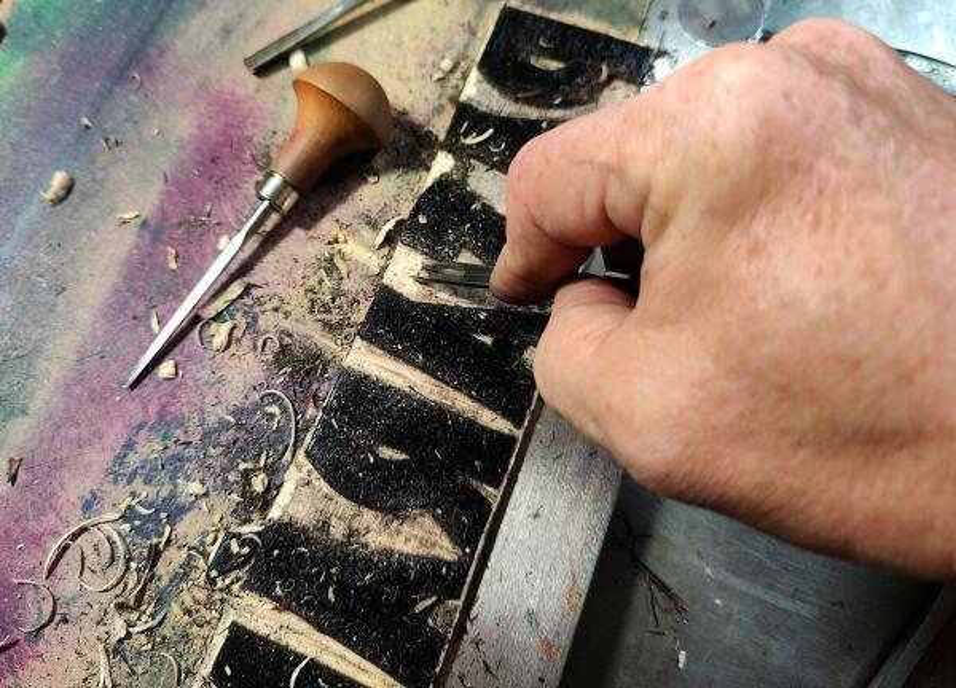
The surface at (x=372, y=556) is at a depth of 11 inches.
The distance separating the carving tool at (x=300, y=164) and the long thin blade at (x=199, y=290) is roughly 2 inches.
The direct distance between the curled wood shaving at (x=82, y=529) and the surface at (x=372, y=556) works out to 3 inches.
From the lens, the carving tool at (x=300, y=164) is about 12 inches away.
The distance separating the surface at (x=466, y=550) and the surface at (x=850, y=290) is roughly 5 inches.
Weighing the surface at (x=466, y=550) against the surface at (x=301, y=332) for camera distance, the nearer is the surface at (x=466, y=550).
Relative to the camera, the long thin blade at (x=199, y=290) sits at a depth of 12 inches.
